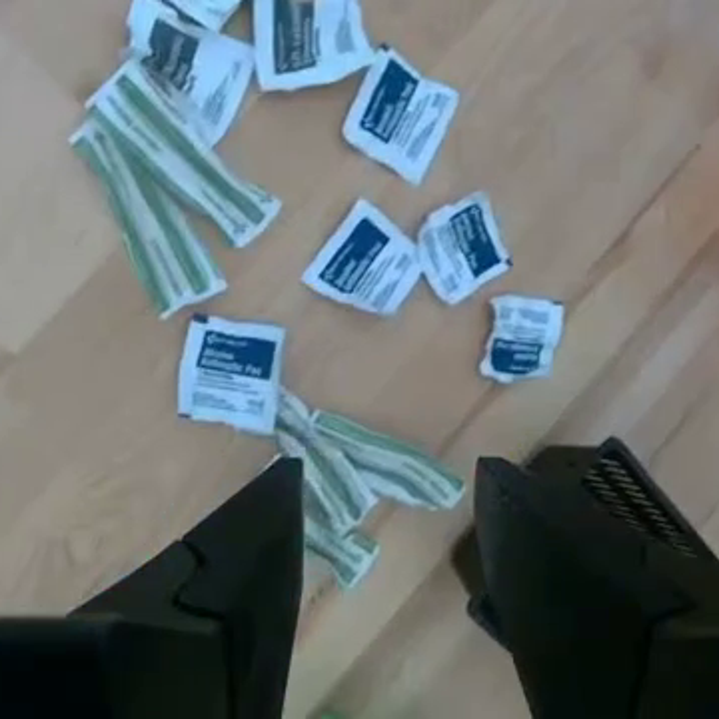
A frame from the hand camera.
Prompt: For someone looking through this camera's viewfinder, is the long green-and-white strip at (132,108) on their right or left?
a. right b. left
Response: b

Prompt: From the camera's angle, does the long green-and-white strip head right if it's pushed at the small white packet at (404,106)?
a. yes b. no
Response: a

